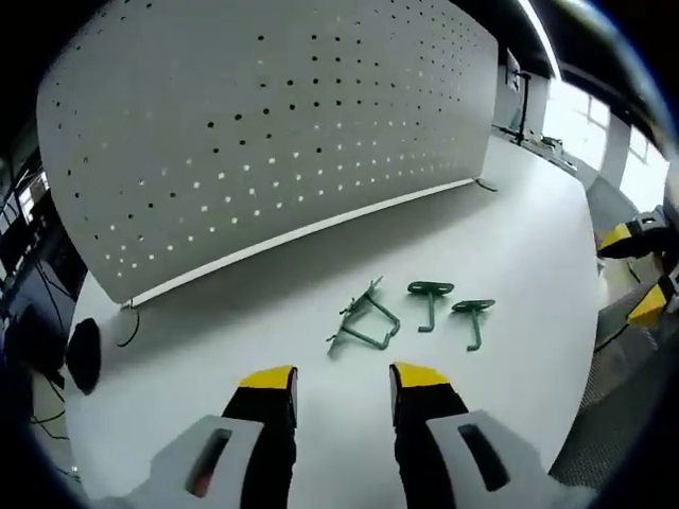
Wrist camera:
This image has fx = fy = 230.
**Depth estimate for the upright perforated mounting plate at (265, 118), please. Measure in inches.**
roughly 6.6 inches

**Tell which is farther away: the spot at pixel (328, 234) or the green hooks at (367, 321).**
the spot at pixel (328, 234)

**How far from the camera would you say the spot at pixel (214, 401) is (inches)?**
roughly 5.0 inches

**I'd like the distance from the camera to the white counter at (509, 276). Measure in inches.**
roughly 8.5 inches

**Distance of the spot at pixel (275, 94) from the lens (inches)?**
roughly 6.1 inches

